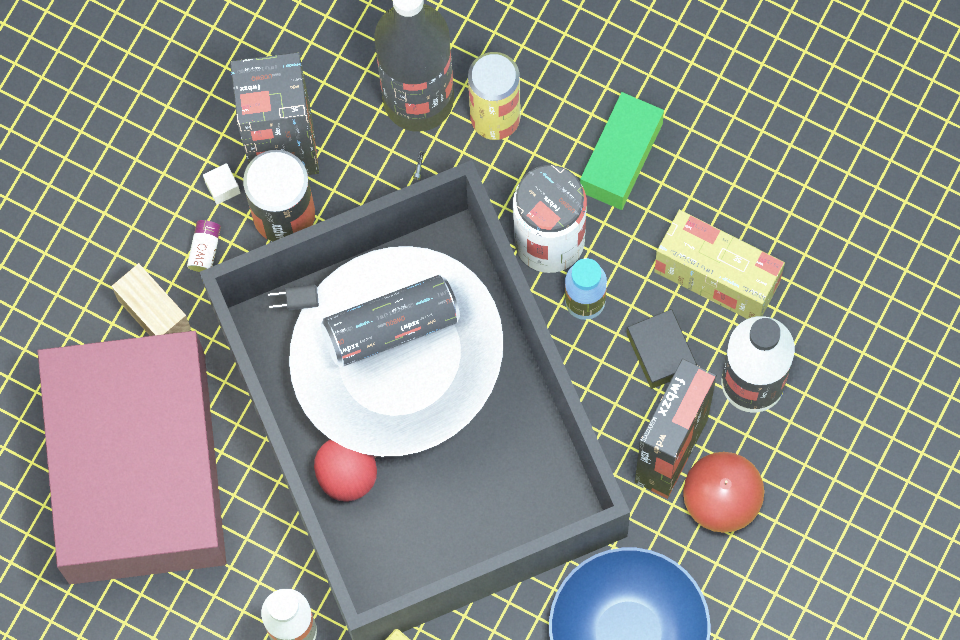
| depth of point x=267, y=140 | 3.40 metres |
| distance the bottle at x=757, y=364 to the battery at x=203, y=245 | 0.60 metres |
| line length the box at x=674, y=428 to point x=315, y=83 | 0.59 metres |
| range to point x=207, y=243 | 3.48 metres |
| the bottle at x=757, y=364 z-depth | 3.30 metres |
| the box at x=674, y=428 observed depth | 3.25 metres |
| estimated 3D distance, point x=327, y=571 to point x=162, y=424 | 0.23 metres |
